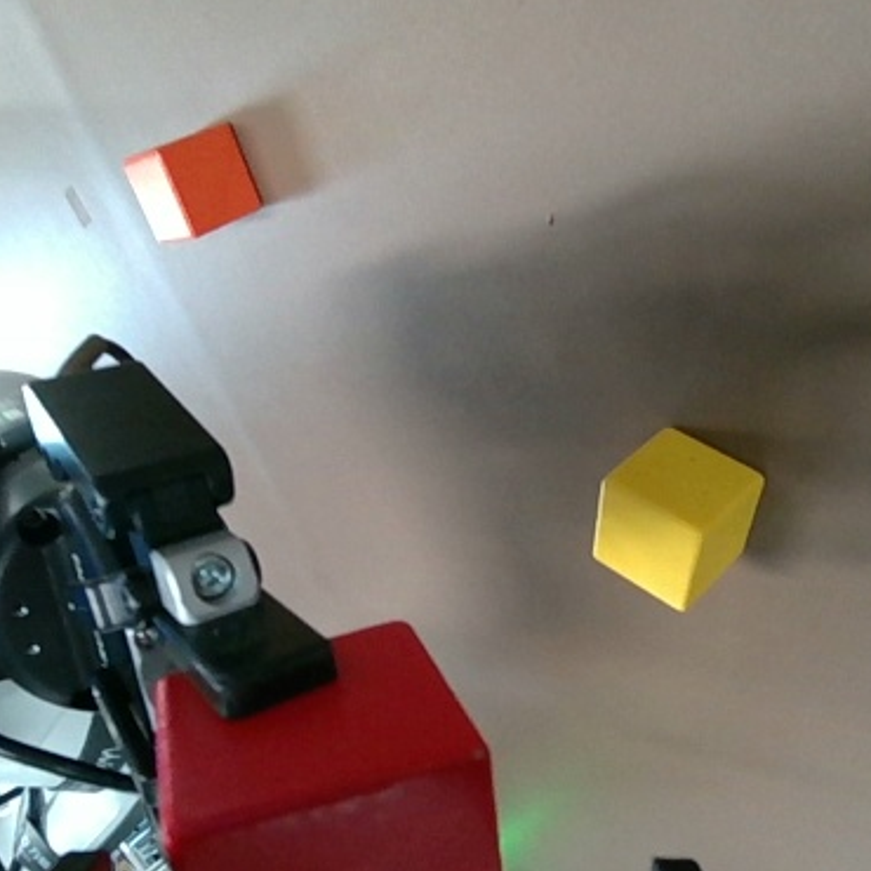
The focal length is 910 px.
To carry something from the red block at (328, 818) over to the orange block at (191, 182), which direction in the camera image does the arm travel, right or left?
=> Left
Does nudging the red block at (328, 818) on its left side, as the camera sees it, move it closer or farther, relative to the orange block at (191, 182)?
=> Farther
Consider two claims. First: the red block at (328, 818) is farther from the lens than the orange block at (191, 182). Second: the orange block at (191, 182) is farther from the lens than the red block at (328, 818). Which one is wrong, the second claim or the first claim?
=> The first claim
Cutting away the image from the bottom up, is the orange block at (191, 182) gone before the red block at (328, 818)?
=> No
If a depth map placed the orange block at (191, 182) at the distance where the red block at (328, 818) really is, would the mapped distance for the orange block at (191, 182) be too low or too high?
=> Too low
If a gradient fades the image to black at its top edge, which of the orange block at (191, 182) or the red block at (328, 818) would be dimmed more?
=> The orange block
